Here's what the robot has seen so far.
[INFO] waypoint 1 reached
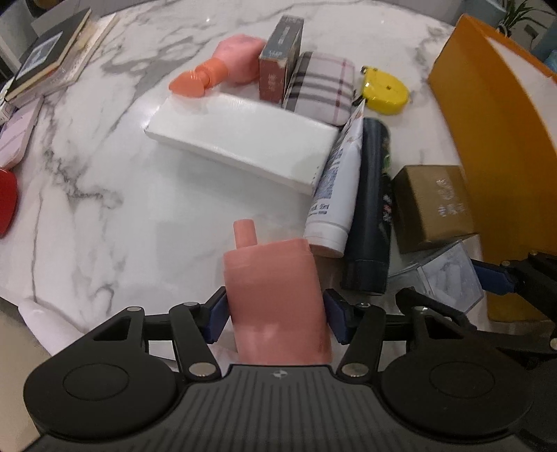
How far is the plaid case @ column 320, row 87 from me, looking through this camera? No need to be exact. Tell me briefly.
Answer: I'd estimate 215 mm.
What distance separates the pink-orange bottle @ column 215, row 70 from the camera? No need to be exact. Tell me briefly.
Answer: The depth is 190 mm.
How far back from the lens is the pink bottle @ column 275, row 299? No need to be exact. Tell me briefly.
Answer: Looks like 123 mm.
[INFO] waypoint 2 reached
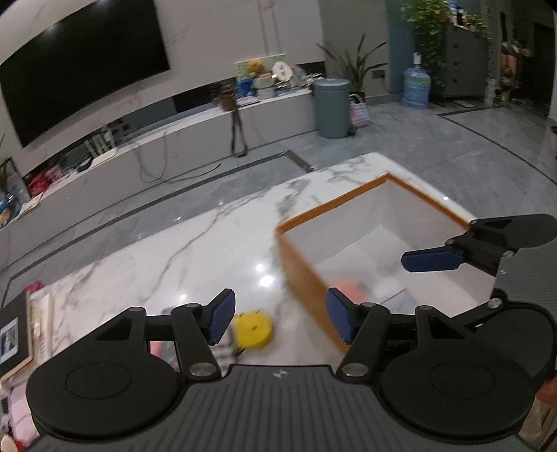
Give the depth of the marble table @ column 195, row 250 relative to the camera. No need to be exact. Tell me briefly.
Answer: Roughly 491 mm from the viewpoint.
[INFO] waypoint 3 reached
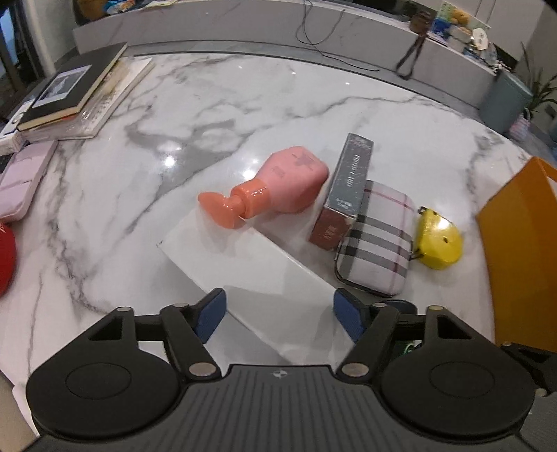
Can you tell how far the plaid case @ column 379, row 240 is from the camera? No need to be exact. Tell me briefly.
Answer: Depth: 204 mm.
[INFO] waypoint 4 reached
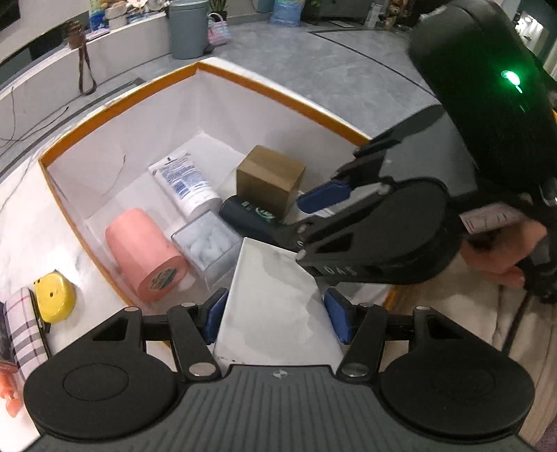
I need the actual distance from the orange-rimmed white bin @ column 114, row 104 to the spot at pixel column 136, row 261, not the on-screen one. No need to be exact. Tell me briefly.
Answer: Roughly 161 mm in a straight line.
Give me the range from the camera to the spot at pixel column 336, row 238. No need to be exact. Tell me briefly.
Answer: 128 mm or so.
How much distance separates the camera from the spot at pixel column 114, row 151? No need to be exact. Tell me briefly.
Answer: 239 mm, roughly.
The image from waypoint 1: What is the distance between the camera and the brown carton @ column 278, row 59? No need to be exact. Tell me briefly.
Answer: It's 179 mm away.
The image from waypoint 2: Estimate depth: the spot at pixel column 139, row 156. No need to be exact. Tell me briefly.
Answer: I'd say 1429 mm.
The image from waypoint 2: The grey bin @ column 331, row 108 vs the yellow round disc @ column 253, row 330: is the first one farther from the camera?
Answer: yes
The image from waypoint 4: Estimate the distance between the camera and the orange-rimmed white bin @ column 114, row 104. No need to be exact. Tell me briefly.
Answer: Looks like 201 mm.
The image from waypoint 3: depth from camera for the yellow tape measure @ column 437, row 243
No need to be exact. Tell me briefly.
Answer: That's 210 mm.
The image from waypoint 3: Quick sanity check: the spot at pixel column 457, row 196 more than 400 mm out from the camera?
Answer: no
